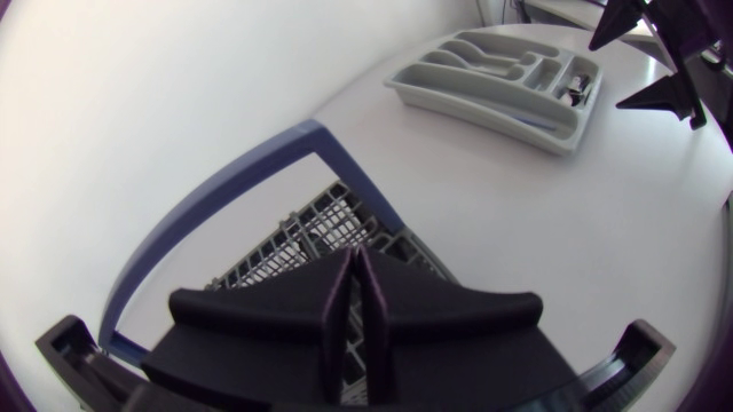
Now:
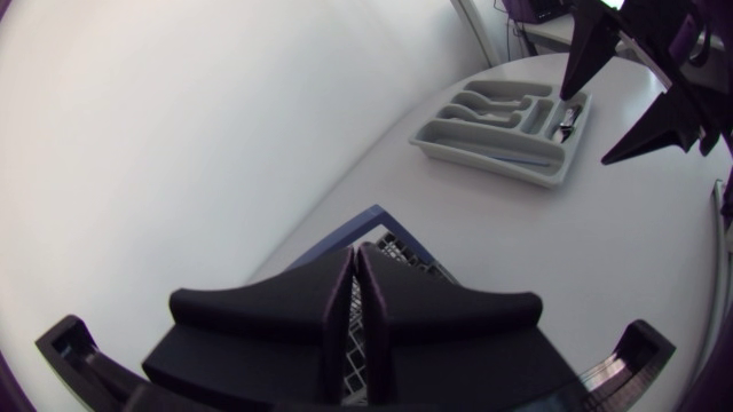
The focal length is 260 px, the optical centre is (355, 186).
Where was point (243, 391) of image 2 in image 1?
on the gripper
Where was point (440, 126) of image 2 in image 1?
[423, 71]
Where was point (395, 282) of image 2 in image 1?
on the gripper
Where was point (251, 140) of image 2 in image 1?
[201, 72]
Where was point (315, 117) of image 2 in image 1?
[279, 51]
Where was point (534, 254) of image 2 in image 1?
[540, 234]
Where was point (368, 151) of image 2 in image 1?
[336, 96]
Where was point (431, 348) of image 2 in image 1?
on the gripper
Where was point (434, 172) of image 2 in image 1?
[412, 120]
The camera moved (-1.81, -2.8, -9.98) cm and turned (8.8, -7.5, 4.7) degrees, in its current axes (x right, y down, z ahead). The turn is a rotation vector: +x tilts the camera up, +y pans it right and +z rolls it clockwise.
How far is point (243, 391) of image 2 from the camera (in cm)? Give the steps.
Match in image 1: it moves with the camera, so can't triangulate
Depth ~ 2.6 cm
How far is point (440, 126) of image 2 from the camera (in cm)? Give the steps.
Match in image 1: (423, 71)
Lens distortion: too large to triangulate
Depth ~ 57.5 cm
